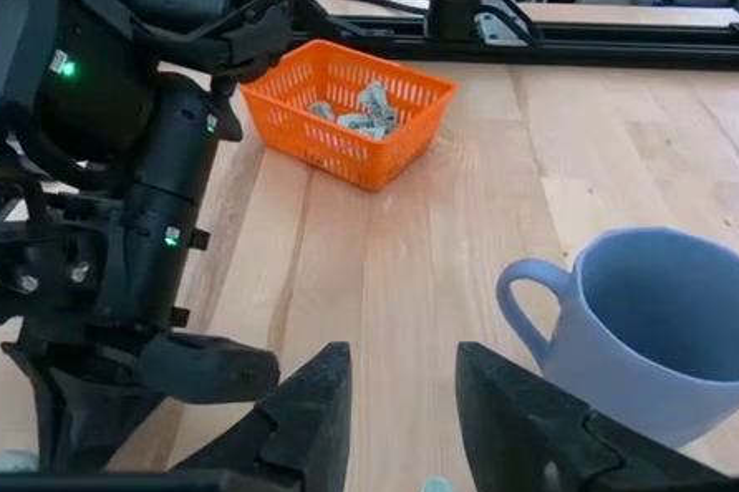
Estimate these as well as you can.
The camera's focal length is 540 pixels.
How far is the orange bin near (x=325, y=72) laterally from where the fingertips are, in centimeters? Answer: left by 3.4
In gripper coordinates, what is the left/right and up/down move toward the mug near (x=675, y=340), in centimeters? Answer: right by 15.1, down by 6.9
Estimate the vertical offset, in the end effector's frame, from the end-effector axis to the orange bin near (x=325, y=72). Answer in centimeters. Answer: up by 5.5
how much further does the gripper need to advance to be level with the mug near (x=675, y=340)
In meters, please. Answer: 0.141
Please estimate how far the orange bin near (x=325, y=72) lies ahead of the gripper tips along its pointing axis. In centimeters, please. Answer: 43.5
